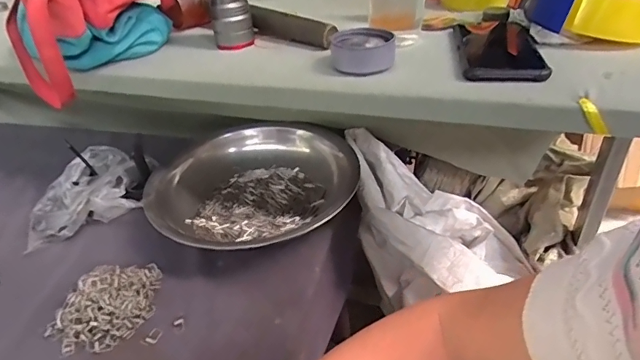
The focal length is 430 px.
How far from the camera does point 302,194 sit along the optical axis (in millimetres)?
580

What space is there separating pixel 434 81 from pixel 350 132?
0.23 metres

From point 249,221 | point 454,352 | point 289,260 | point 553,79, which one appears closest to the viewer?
point 454,352

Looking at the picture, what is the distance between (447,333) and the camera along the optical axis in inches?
12.18

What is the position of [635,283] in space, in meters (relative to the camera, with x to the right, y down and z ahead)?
(0.146, 0.048, 0.200)

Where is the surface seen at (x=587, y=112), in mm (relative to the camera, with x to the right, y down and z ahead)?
(225, -57, 364)

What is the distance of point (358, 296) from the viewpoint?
2.680 feet

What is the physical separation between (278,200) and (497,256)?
14.19 inches

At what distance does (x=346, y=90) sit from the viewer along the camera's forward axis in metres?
0.43

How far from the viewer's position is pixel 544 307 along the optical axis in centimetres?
23.7

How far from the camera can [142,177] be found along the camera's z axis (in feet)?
1.85

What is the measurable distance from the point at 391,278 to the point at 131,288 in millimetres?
444

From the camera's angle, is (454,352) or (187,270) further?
(187,270)

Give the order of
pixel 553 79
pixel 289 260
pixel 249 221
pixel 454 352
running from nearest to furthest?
pixel 454 352
pixel 553 79
pixel 289 260
pixel 249 221

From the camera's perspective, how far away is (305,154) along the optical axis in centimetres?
60.1

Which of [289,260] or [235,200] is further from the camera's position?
[235,200]

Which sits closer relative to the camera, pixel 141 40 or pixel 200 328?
pixel 200 328

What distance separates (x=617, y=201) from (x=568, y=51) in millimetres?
894

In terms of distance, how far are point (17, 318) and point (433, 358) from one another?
1.403 feet

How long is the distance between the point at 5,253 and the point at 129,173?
0.564 feet

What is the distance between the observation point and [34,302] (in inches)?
18.63

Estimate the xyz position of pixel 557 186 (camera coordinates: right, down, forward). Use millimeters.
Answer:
(345, 10, 627)

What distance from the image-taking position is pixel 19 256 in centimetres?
52.2
